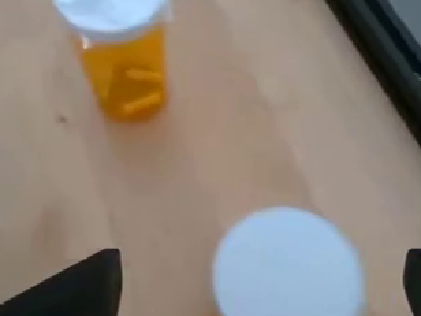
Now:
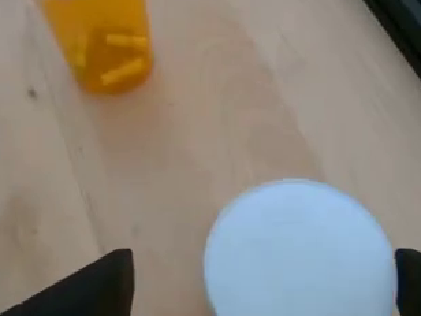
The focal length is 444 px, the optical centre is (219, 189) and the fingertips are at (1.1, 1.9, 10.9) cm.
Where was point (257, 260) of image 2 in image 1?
[256, 270]
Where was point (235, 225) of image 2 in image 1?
[239, 242]
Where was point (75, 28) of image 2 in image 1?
[106, 68]
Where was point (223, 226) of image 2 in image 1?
[229, 244]
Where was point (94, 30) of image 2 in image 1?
[121, 71]
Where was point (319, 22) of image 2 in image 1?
[314, 65]
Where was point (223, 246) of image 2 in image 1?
[230, 261]
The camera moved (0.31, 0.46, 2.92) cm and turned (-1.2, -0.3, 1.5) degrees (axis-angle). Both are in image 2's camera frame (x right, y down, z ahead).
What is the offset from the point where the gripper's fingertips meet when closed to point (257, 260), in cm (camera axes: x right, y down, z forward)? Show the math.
In image 1: (256, 270)
Lens distortion: small
Corrected for the turn = (256, 270) rotated by (1.2, 0.3, -1.5) degrees = (260, 259)
Disparity in x = 260 - 257 = 3 px, too small to triangulate
Depth ≈ 10.1 cm
Right of the camera = (x - centre x) * depth / focal length = (257 - 219) * 10.1 / 444 = 0.9 cm
Down from the camera = (y - centre y) * depth / focal length = (260 - 189) * 10.1 / 444 = 1.6 cm
From the fingertips = (right, down, depth) - fingertips = (0.9, 1.6, 10.1) - (1.1, 1.9, 10.9) = (-0.2, -0.3, -0.8) cm
Would the fingertips close on that exact spot? yes
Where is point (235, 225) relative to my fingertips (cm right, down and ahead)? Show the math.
In image 1: (239, 242)
Lens distortion: small
Corrected for the turn = (239, 242) rotated by (1.2, 0.3, -1.5) degrees = (243, 232)
Disparity in x = 243 - 235 = 8 px, too small to triangulate
Depth ≈ 10.4 cm
Right of the camera = (x - centre x) * depth / focal length = (235 - 219) * 10.4 / 444 = 0.4 cm
Down from the camera = (y - centre y) * depth / focal length = (225 - 189) * 10.4 / 444 = 0.8 cm
From the fingertips = (right, down, depth) - fingertips = (0.4, 0.8, 10.4) - (1.1, 1.9, 10.9) = (-0.7, -1.1, -0.5) cm
Would the fingertips close on that exact spot? maybe
